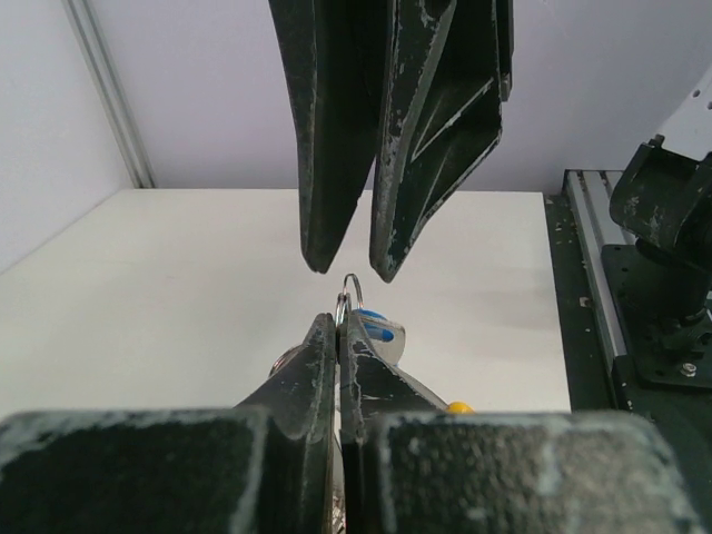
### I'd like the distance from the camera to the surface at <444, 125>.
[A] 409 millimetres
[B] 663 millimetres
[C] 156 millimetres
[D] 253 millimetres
[C] 156 millimetres

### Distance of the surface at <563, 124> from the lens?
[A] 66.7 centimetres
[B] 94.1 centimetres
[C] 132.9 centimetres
[A] 66.7 centimetres

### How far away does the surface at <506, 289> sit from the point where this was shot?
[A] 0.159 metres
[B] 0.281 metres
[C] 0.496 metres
[C] 0.496 metres

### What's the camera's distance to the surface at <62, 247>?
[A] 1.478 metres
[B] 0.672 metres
[B] 0.672 metres

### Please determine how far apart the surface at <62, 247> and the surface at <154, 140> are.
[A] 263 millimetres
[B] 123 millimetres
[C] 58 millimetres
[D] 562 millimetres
[A] 263 millimetres

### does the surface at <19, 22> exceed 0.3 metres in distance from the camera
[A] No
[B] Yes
[B] Yes

